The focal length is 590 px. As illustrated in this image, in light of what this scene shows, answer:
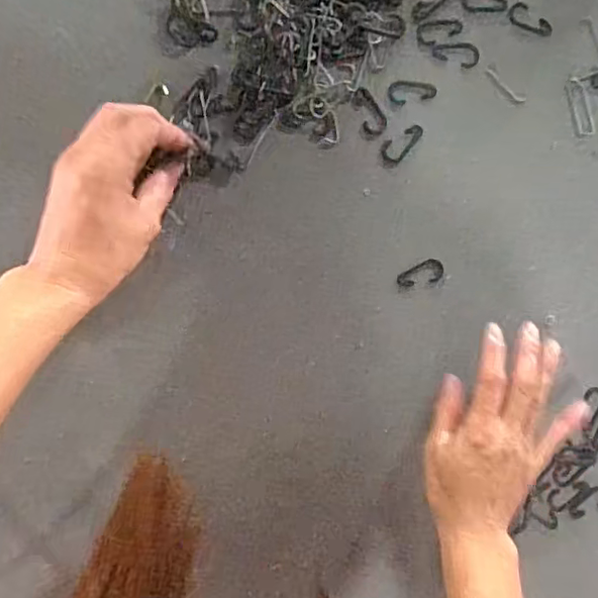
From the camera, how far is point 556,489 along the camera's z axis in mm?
477

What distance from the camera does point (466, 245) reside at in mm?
455

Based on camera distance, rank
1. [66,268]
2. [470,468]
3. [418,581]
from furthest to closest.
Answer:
[418,581] → [470,468] → [66,268]

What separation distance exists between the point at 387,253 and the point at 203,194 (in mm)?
143

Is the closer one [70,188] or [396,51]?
[70,188]

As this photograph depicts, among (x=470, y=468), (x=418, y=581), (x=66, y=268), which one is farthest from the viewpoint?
(x=418, y=581)

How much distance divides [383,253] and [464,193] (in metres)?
0.08

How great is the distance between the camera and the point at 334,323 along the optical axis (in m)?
0.45

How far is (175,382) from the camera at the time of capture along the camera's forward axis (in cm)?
44.3

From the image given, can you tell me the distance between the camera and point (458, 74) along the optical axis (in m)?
0.44

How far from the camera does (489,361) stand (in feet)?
1.39

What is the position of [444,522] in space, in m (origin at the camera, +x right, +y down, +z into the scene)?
(0.101, 0.154, 0.407)

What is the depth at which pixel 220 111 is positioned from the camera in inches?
16.68

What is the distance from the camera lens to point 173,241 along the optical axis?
1.400 ft

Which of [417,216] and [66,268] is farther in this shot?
[417,216]

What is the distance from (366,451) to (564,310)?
0.19 meters

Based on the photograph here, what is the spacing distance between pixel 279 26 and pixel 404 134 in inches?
4.72

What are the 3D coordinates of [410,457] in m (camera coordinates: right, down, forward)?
(0.087, 0.122, 0.457)

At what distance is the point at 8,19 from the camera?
408mm

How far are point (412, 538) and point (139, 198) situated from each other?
32.1 cm

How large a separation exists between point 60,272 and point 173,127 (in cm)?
11.2

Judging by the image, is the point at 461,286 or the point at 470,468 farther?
the point at 461,286

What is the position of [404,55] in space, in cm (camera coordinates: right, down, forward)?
(7.9, -18.3, 43.5)
